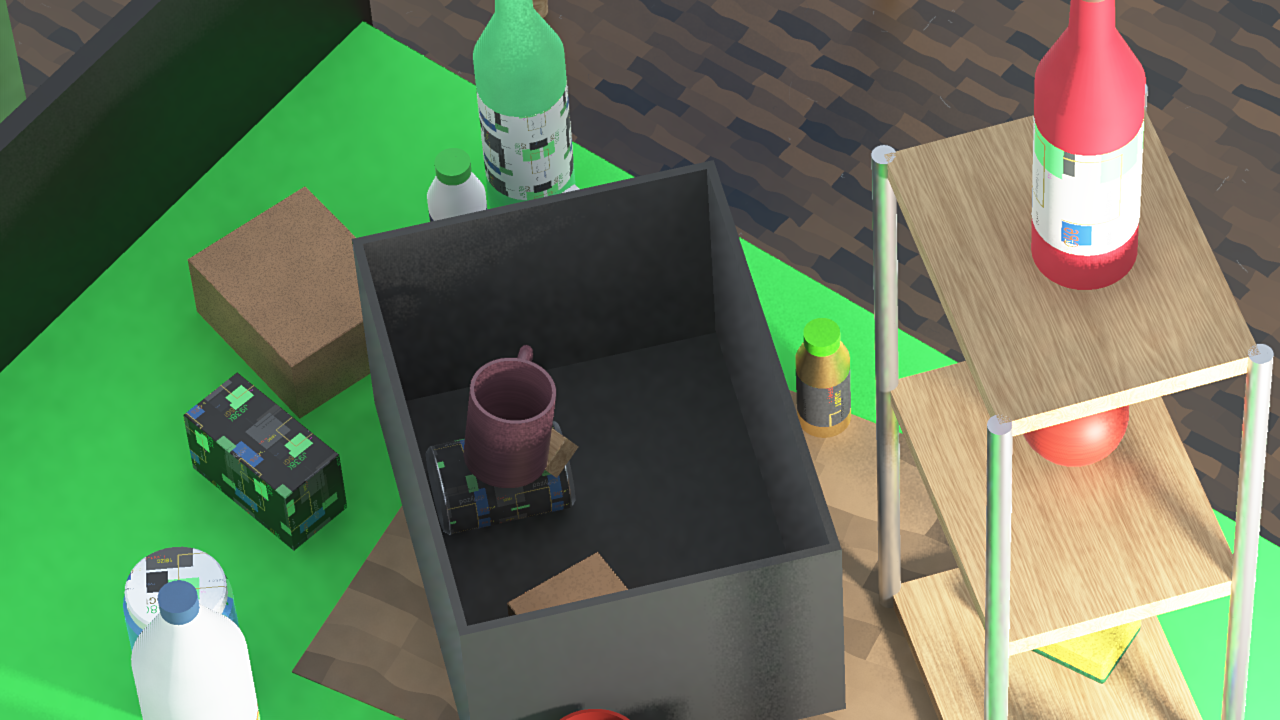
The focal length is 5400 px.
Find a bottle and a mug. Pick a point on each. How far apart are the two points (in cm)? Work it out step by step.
Bottle: pixel (823, 380), depth ~ 440.6 cm
Mug: pixel (509, 421), depth ~ 425.1 cm
Offset across the image ~ 25.4 cm
Depth offset = 440.6 - 425.1 = 15.5 cm
Straight-line distance = sqrt(offset across the image**2 + depth offset**2) = sqrt(25.4**2 + 15.5**2) = 29.8 cm
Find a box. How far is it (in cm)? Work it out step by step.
Pixel: (287, 300)
Edge pixels: (244, 224), (348, 387)
Apparent size = sqrt((348 - 244)**2 + (387 - 224)**2) = 193 px
True size ~ 16.5 cm
Depth = focal length * true size / apparent size = 5400 * 16.5 / 193 = 461.7 cm
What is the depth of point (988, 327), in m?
3.82
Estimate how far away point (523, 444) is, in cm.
427.3
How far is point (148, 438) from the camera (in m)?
4.50
